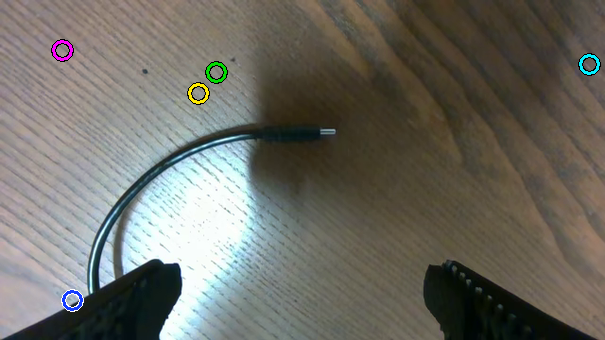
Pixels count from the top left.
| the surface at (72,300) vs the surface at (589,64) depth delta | 1.0 inches |
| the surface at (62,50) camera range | 5.3 inches |
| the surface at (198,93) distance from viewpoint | 5.5 inches |
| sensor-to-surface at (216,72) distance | 5.4 inches |
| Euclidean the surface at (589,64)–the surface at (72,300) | 11.0 inches |
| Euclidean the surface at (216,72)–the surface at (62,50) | 2.7 inches |
